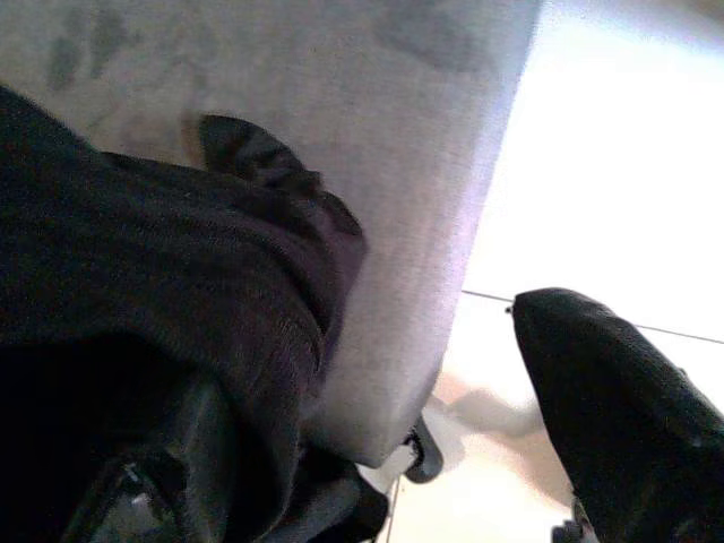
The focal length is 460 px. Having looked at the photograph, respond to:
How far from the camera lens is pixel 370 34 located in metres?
0.27

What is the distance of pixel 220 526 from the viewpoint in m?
0.07

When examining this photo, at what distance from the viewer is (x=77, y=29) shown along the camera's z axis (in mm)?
364

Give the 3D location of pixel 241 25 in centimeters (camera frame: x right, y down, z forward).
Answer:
(-8.1, -16.2, 30.1)

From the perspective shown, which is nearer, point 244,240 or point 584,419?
point 584,419

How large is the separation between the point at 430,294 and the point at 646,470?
0.24m

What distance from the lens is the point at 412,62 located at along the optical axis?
0.27 m

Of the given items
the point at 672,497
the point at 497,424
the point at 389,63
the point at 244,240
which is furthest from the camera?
the point at 497,424

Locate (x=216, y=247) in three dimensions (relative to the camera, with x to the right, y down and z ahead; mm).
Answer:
(-29, -4, 91)

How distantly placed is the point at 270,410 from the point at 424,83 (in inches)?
9.63

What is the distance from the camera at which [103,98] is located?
363 millimetres

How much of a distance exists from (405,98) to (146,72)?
20.5 centimetres

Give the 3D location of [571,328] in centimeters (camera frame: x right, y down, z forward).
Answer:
(3.7, 1.1, 8.1)

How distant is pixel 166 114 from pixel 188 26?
0.06 m

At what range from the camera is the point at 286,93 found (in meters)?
0.30

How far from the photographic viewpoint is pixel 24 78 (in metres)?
0.40

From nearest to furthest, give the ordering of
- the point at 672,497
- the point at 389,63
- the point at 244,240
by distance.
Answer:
the point at 672,497, the point at 244,240, the point at 389,63

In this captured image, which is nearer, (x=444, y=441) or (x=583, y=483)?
(x=583, y=483)

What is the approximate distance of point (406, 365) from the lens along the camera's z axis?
33.0 centimetres

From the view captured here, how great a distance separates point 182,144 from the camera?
1.100 ft

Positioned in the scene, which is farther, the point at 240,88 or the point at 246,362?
the point at 240,88

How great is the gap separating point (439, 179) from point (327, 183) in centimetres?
7.2

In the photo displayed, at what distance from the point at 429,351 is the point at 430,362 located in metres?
0.01
